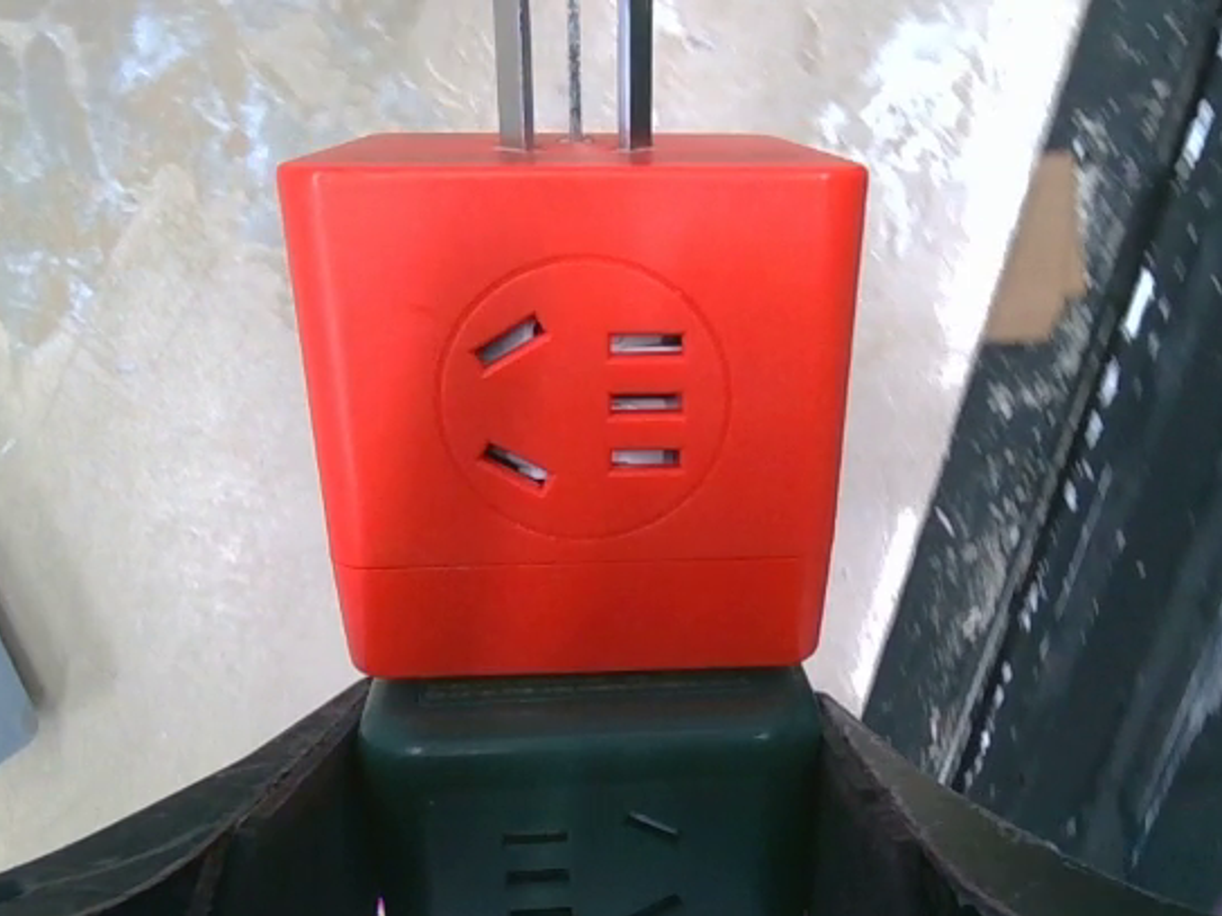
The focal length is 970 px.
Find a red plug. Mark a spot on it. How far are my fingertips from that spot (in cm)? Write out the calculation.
Where the fingertips would meet: pixel (599, 707), depth ≈ 14.8 cm
Red plug: pixel (574, 298), depth ≈ 9.8 cm
Forward = object depth - fingertip depth = 9.8 - 14.8 = -5.0 cm
Right of the fingertips ≈ 0.0 cm
Down from the fingertips ≈ -5.0 cm
Straight-line distance = sqrt(forward^2 + right^2 + down^2) = sqrt((-5.0)^2 + 0.0^2 + (-5.0)^2) = 7.1 cm
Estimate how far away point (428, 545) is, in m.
0.109
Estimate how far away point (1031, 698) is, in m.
0.306
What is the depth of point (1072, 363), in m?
0.293
